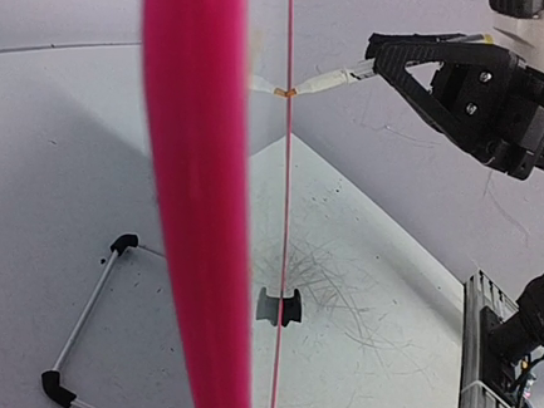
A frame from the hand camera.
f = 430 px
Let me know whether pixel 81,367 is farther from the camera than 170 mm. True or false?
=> True
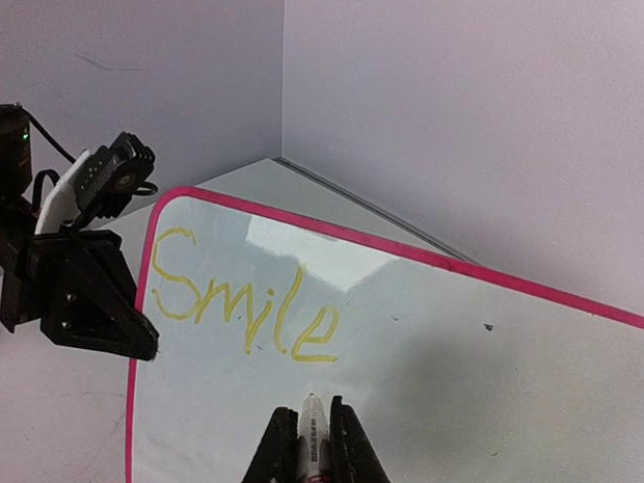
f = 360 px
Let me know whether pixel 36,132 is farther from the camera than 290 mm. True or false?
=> True
